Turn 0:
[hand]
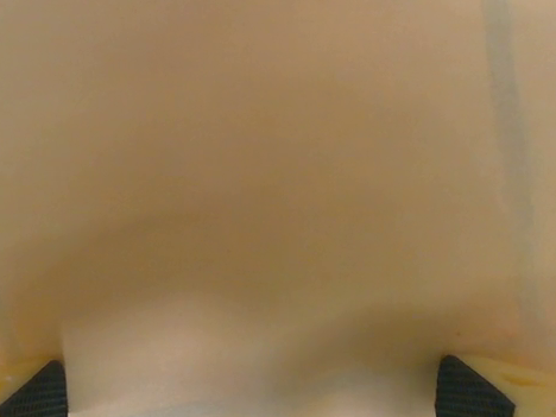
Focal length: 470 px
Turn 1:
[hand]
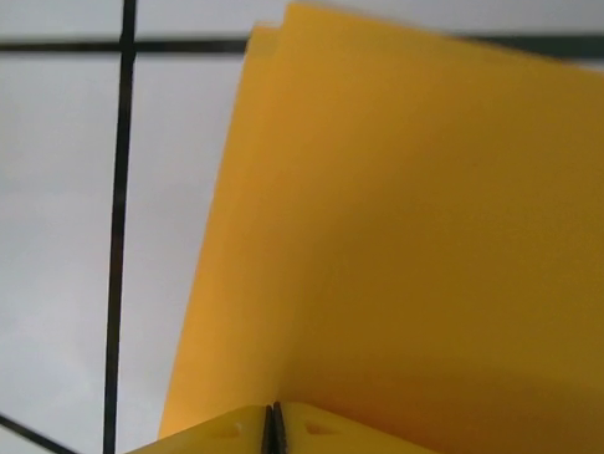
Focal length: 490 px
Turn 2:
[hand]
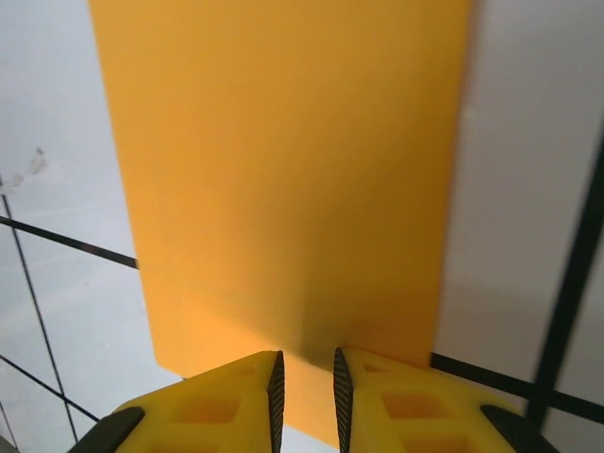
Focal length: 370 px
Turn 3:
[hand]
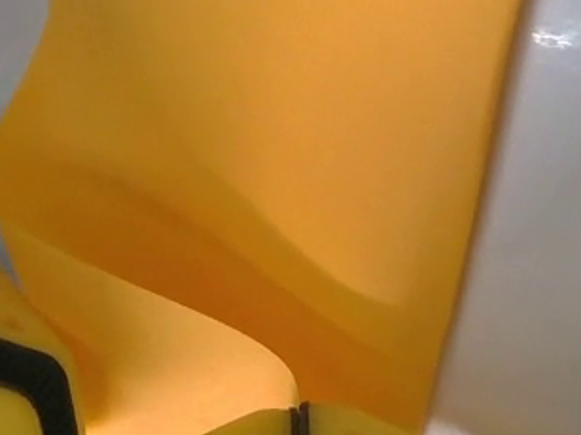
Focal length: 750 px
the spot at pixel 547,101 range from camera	83 millimetres
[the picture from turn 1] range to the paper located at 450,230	78 millimetres
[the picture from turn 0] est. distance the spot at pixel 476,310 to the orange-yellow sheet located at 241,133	55 millimetres
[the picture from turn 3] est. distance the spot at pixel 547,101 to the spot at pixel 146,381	84 millimetres
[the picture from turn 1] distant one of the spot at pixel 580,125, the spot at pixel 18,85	The spot at pixel 18,85
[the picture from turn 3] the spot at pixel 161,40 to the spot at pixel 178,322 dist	47 millimetres
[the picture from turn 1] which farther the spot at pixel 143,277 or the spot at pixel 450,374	The spot at pixel 143,277
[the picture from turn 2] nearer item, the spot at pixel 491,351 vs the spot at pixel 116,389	The spot at pixel 491,351
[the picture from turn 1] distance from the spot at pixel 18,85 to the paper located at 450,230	104 millimetres
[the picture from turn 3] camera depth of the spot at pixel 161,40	122 millimetres
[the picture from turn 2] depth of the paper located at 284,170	83 millimetres
